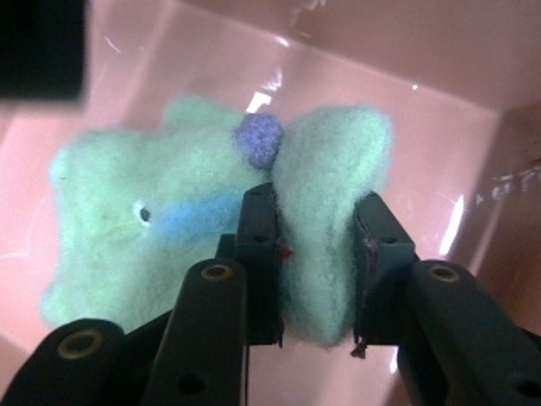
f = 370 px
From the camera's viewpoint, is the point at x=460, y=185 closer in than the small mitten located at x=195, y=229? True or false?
False.
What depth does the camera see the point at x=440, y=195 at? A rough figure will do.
Somewhere near 14 centimeters.
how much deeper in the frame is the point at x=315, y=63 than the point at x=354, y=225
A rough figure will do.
Around 7 centimeters deeper.
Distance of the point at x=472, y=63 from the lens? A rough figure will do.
Somewhere near 12 centimeters.
